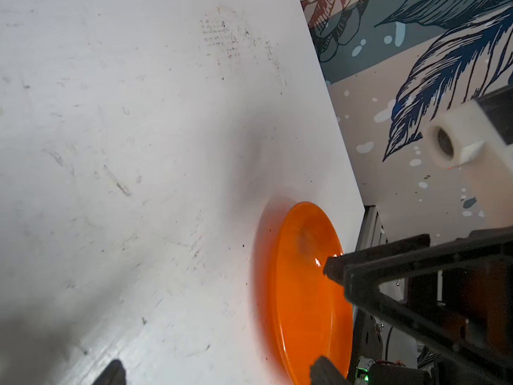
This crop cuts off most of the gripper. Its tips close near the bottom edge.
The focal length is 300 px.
<question>Looking at this frame, should the TCP go left to align with the orange plate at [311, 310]?</question>
<answer>no</answer>
<question>What is the forward (approach-axis) distance from the jaw tips to the orange plate (m)? A rough figure will do.</question>
<answer>0.13 metres</answer>
